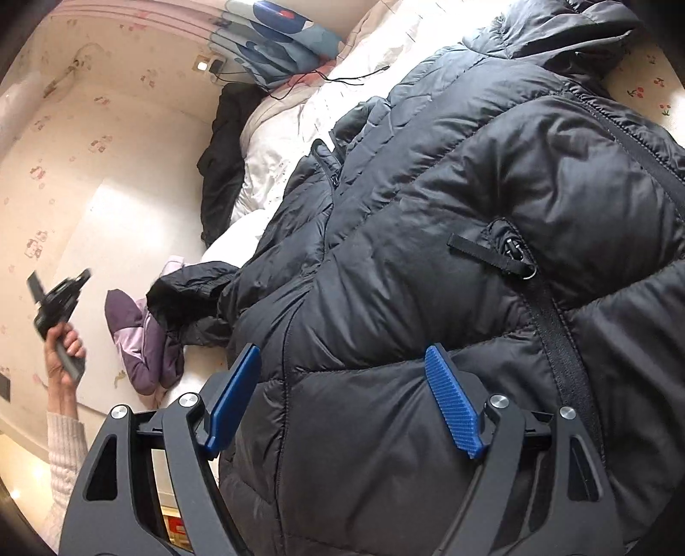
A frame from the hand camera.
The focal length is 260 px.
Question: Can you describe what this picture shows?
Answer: A gripper with blue finger pads is held over a dark quilted jacket spread out on a bed, while a hand holding another device is visible off to the left.

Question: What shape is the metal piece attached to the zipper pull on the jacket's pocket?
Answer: It is a rounded ring or loop.

Question: How far into the scene is the bed at x=278, y=141, counting from the camera? I need it in cm.
Answer: 66 centimeters

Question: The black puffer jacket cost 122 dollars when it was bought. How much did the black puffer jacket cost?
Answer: 122 dollars

Question: depth check: the spot at pixel x=261, y=192 vs the spot at pixel x=352, y=346, which is farther
Answer: the spot at pixel x=261, y=192

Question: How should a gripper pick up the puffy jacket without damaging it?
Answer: Pinch a fold of the fabric gently and lift slowly, without snagging the zippers.

